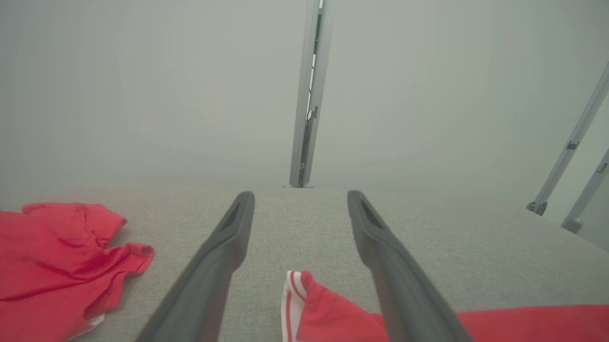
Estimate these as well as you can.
- depth to the spot at pixel (393, 263): 0.068 metres
- depth to the spot at pixel (151, 37): 0.545 metres
- depth to the spot at pixel (454, 165): 0.810 metres
- depth to the spot at pixel (70, 166): 0.646 metres
- depth to the spot at pixel (152, 132): 0.638 metres
- depth to the spot at pixel (467, 229): 0.382 metres
- straight-line distance the spot at pixel (70, 166) to the spot at pixel (393, 263): 0.907 metres
